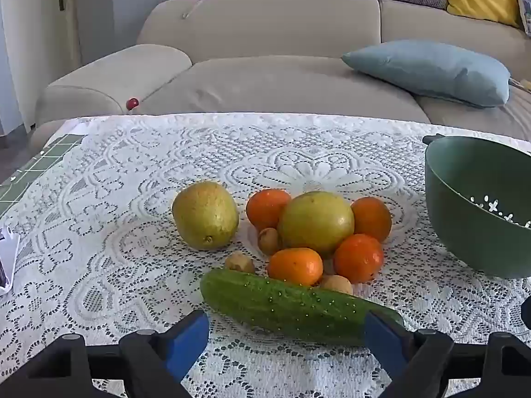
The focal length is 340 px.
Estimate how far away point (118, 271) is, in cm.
30.5
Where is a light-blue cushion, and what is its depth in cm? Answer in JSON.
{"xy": [430, 69], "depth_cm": 73.2}
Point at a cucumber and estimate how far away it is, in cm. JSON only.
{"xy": [308, 314], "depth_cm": 23.2}
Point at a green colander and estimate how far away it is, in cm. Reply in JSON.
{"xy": [464, 168], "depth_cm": 37.9}
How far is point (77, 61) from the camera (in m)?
2.29
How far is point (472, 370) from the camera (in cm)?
8.3
